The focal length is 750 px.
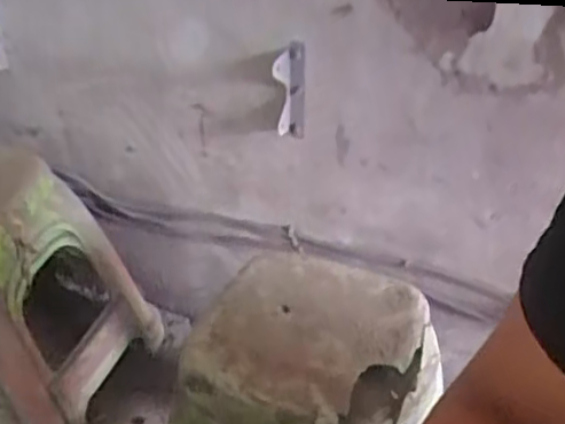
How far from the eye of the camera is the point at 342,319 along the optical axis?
0.952 m

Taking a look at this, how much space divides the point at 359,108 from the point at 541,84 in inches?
11.29

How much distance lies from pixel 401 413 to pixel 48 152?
0.957 metres

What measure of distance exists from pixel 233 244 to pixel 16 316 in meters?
0.417

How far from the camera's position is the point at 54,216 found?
4.079 feet

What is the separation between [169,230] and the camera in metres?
1.424

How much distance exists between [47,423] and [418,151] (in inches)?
31.82

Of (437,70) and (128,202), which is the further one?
(128,202)

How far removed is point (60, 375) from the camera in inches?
52.33

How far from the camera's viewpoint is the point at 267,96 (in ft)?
4.016

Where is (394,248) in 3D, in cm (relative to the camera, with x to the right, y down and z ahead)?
(18.6, 6.0, 123.2)

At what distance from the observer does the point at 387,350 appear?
93.3 centimetres

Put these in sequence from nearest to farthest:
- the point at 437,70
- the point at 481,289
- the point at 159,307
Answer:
the point at 437,70
the point at 481,289
the point at 159,307

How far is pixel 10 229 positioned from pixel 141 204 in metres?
0.360

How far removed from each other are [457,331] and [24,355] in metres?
0.740

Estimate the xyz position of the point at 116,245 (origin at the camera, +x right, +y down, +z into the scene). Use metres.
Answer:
(-0.316, 0.064, 1.420)

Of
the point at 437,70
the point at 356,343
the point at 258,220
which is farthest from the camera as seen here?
the point at 258,220

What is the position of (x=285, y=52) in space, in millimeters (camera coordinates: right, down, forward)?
(5, -237, 1106)

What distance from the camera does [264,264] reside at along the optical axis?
106.0cm

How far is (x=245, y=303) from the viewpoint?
3.076 feet

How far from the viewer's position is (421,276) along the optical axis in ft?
4.010

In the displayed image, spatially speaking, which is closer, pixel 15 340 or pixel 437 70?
pixel 437 70
